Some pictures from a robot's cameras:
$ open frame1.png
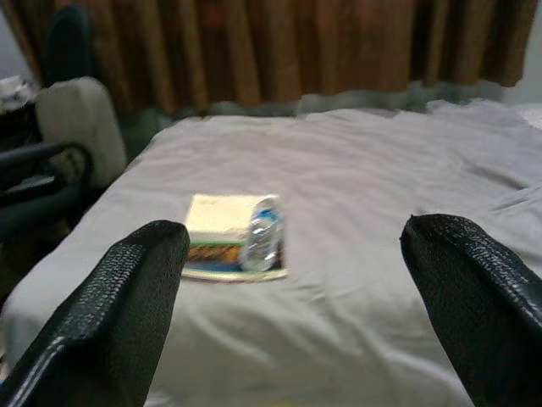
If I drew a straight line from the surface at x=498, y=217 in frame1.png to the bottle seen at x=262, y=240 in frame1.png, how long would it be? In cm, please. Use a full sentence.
Measured in 3D, the distance from the surface at x=498, y=217 in frame1.png to the bottle seen at x=262, y=240 in frame1.png is 41.1 centimeters.
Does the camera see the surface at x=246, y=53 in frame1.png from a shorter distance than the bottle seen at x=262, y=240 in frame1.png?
No.
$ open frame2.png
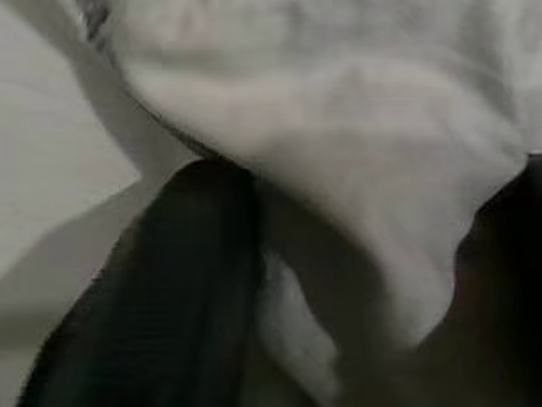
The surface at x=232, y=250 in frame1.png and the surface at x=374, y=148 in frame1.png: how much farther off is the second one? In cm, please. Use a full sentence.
The additional distance from the camera to the surface at x=374, y=148 in frame1.png, beyond the surface at x=232, y=250 in frame1.png, is 38.8 centimeters.
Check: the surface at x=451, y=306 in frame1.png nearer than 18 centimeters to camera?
Yes.
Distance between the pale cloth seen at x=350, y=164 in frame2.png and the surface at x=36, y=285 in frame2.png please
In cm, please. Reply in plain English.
Straight-line distance, the pale cloth seen at x=350, y=164 in frame2.png to the surface at x=36, y=285 in frame2.png: 4.3 centimeters.
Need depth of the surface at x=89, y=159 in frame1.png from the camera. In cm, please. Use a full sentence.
The estimated depth of the surface at x=89, y=159 in frame1.png from the camera is 96.5 centimeters.
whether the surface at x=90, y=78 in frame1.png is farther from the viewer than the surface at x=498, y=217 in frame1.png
Yes.
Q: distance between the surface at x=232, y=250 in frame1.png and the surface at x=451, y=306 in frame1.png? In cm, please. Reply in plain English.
Straight-line distance, the surface at x=232, y=250 in frame1.png to the surface at x=451, y=306 in frame1.png: 54.8 centimeters.
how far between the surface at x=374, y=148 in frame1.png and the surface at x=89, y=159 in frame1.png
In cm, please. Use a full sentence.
A straight line from the surface at x=374, y=148 in frame1.png to the surface at x=89, y=159 in frame1.png would be 81.1 centimeters long.
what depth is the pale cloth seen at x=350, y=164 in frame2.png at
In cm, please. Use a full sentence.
The camera is separated from the pale cloth seen at x=350, y=164 in frame2.png by 8.0 centimeters.
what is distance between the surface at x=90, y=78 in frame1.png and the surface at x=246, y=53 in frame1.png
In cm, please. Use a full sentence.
Measured point to point, the surface at x=90, y=78 in frame1.png and the surface at x=246, y=53 in frame1.png are 49.6 centimeters apart.
